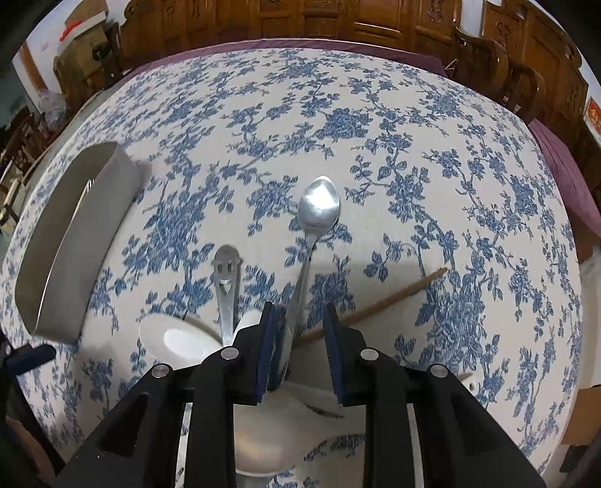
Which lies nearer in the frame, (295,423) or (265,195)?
(295,423)

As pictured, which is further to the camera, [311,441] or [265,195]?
[265,195]

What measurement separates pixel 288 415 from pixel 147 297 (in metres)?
0.132

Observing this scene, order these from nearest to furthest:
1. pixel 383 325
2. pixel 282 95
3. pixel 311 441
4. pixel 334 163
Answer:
pixel 311 441 < pixel 383 325 < pixel 334 163 < pixel 282 95

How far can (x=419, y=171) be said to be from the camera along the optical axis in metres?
0.181

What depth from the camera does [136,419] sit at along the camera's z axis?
4.2 centimetres

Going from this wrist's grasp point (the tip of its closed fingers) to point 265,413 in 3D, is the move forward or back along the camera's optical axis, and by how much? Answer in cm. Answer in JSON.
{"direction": "back", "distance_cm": 2.6}

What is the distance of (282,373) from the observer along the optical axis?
0.122 metres

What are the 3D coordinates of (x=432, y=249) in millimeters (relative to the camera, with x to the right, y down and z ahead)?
(99, -3, 151)

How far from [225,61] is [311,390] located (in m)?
0.551

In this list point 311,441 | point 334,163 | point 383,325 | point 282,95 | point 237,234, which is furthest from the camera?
point 282,95

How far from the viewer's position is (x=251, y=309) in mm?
142

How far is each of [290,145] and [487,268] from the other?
0.205m

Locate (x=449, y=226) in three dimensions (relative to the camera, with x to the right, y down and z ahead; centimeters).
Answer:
(12.1, -2.2, 15.8)

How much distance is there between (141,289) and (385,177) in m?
0.221

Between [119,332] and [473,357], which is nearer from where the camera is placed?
[473,357]

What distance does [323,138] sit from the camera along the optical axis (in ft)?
0.662

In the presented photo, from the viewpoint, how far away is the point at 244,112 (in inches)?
9.14

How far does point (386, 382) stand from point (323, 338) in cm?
7.3

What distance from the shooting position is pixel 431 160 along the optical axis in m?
0.187

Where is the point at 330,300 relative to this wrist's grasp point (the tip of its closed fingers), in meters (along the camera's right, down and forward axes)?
(0.018, -0.007, 0.012)

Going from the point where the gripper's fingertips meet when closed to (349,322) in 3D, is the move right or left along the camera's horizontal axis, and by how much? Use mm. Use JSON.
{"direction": "right", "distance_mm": 30}

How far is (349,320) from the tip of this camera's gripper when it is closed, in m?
0.031

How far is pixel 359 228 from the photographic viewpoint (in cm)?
16.1

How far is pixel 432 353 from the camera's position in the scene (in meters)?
0.122

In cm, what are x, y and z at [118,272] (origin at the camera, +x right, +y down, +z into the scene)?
(-16.0, 1.7, 15.9)

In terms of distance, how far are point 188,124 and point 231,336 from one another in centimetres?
25.7
